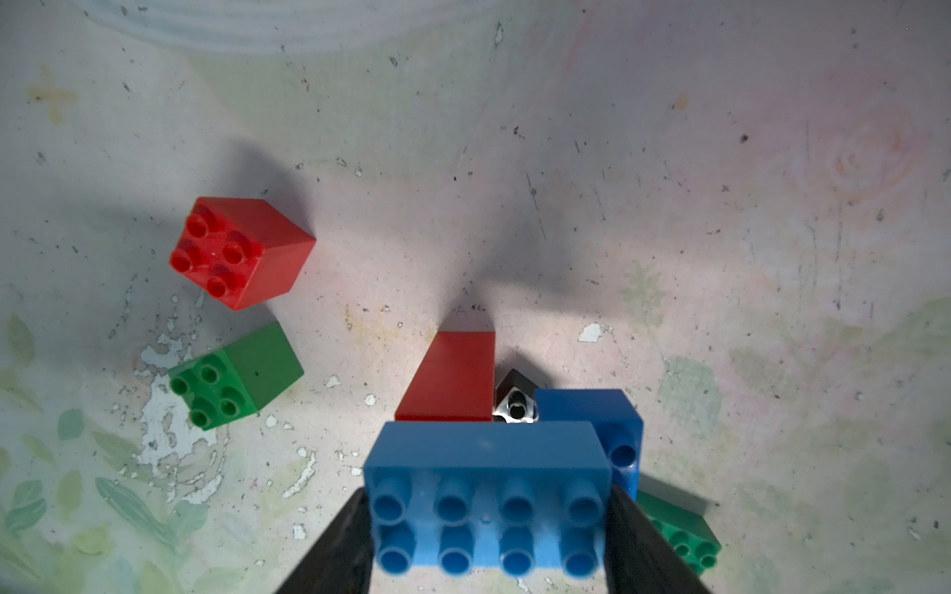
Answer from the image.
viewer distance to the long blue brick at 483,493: 78 mm
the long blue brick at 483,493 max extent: 54 mm
